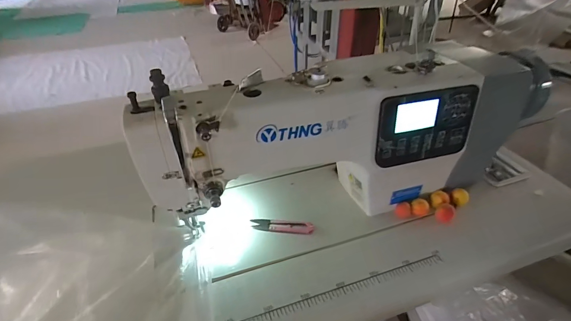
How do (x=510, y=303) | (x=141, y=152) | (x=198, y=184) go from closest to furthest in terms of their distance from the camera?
(x=141, y=152), (x=198, y=184), (x=510, y=303)

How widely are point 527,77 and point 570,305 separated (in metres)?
0.835

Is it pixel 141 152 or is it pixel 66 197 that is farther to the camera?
pixel 66 197

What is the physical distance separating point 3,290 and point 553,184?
2.550 feet

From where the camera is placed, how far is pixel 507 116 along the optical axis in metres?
0.539

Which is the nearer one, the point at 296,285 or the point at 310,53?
the point at 296,285

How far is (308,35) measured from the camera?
191.4cm

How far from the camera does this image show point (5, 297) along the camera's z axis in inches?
13.62

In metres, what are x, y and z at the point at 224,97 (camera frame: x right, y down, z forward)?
(-0.074, -0.076, 0.398)

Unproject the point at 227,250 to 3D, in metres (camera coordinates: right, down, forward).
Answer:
(-0.088, 0.135, 0.499)

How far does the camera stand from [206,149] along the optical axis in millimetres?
383

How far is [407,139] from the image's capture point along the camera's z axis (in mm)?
449

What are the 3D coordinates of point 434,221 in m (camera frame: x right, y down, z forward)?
(0.237, 0.097, 0.526)

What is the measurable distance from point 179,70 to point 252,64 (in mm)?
603

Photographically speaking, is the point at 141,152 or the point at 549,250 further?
the point at 549,250

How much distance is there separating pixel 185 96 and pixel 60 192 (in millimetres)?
1771

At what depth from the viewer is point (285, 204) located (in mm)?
597

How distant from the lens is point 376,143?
1.447 ft

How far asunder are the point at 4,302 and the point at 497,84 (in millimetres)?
732

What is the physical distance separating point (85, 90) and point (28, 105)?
34.2 cm

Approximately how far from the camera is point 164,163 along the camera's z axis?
38.3 centimetres

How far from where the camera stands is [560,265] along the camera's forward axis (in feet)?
2.925

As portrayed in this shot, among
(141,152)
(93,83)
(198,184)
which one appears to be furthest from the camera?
(93,83)
